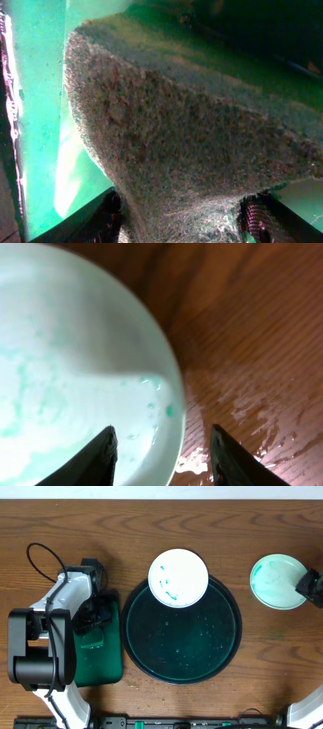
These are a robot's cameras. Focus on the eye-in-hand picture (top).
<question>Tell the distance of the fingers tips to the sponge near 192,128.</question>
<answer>1.8 inches.</answer>
